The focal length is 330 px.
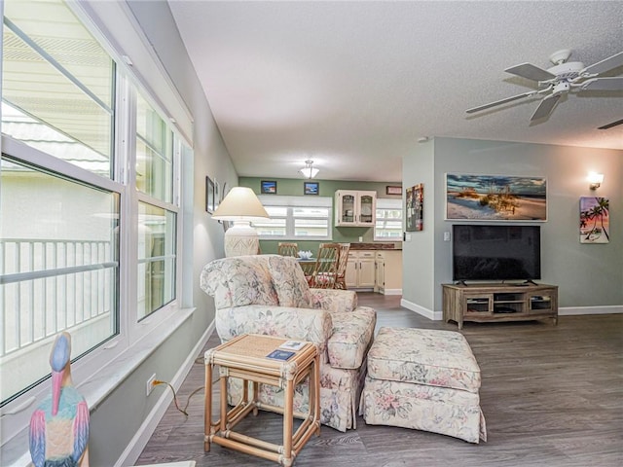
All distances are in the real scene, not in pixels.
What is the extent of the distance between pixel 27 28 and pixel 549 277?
5.79 meters

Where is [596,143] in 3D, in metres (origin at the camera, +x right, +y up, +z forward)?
(3.98, 1.26, 4.60)

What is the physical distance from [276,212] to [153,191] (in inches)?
207

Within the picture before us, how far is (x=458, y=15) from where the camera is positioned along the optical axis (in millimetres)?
1962

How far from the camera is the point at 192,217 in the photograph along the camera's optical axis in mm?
2711

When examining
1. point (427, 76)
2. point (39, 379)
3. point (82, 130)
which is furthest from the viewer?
point (427, 76)

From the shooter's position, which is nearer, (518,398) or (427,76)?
(518,398)

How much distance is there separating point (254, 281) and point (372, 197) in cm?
569

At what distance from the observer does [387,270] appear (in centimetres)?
667

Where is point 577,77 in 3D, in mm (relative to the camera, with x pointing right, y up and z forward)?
(1804, 1059, 2230)

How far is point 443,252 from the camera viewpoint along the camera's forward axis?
4.46m

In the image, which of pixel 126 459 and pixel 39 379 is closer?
pixel 39 379

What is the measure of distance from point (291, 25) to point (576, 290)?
528cm

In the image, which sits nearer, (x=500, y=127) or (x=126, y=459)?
(x=126, y=459)

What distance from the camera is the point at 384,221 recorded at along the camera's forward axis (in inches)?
309

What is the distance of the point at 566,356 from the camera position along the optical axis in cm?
301

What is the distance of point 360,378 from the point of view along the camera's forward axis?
201cm

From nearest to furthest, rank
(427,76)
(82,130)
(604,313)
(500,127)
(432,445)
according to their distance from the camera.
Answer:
1. (82,130)
2. (432,445)
3. (427,76)
4. (500,127)
5. (604,313)

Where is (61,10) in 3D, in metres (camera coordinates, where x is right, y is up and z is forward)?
(-0.91, 0.82, 1.21)

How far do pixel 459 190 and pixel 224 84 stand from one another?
3.28m

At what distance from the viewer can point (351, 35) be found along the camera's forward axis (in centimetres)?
216

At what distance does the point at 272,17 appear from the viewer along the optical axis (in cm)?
199

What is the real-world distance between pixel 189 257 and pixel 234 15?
176cm
